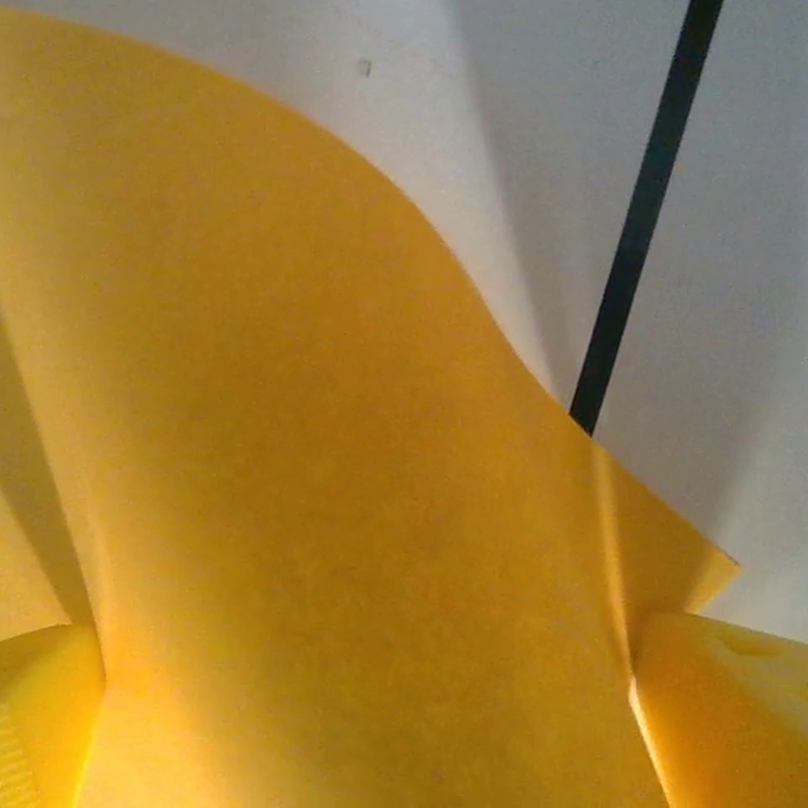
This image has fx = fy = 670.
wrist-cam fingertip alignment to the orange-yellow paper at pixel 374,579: 0.1 centimeters right, then 1.0 centimeters up
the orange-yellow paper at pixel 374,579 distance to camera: 9.3 centimeters
